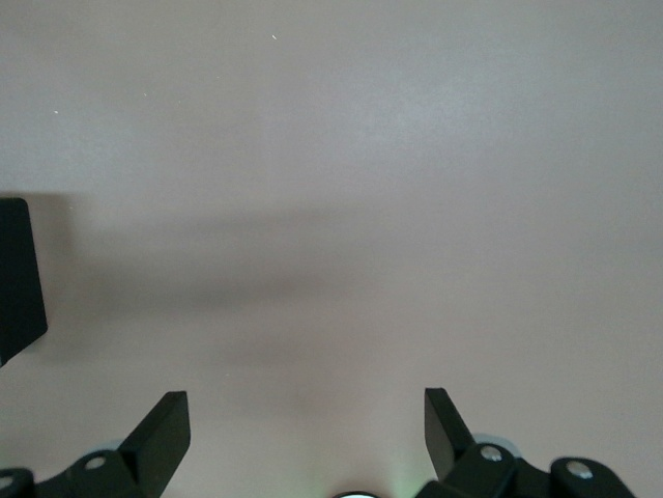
is the spot at <190, 25> behind the spot at <88, 371> depth-wise
Answer yes or no.
Answer:
No.
need distance the spot at <332, 229> to the spot at <88, 371>
(in centimeters)
Answer:
48.6cm.
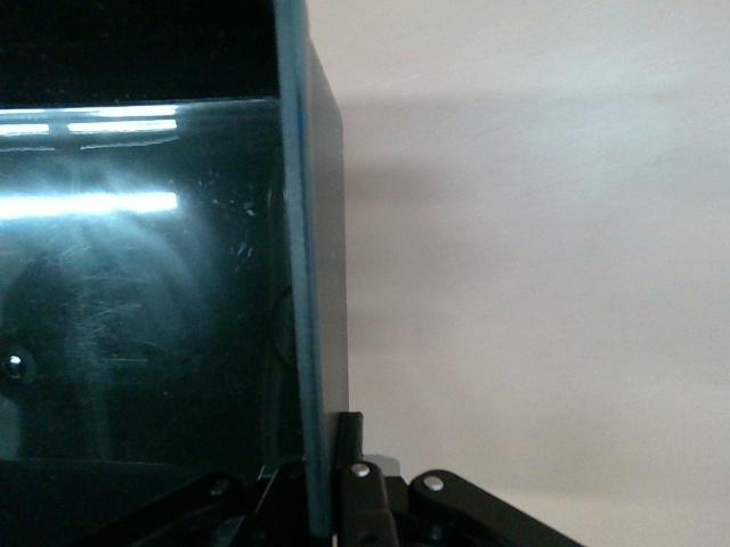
is the spot at <295, 146> behind the spot at <89, 239> depth-wise
Answer yes or no.
Answer:
No.
need distance the spot at <569, 452> to the spot at <476, 388>
(in centimeters)
Answer:
8.1cm.
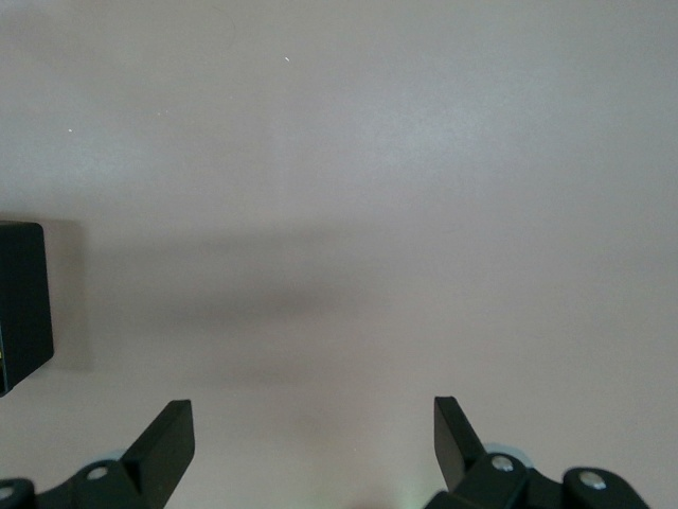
is the spot at <409, 157> behind the spot at <235, 408> depth-wise
Answer yes or no.
Answer:
No.
need distance the spot at <325, 449> to the spot at <18, 151>
(in centimeters)
Answer:
66.9cm.
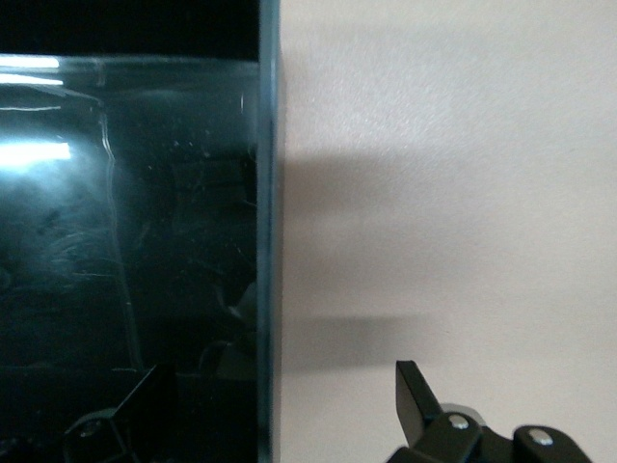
is the spot at <264, 406> behind the spot at <293, 270> depth-wise
Answer yes or no.
Answer:
No.
need distance the spot at <264, 406> to the spot at <294, 97>
(in centimeters)
Answer:
13.2cm.
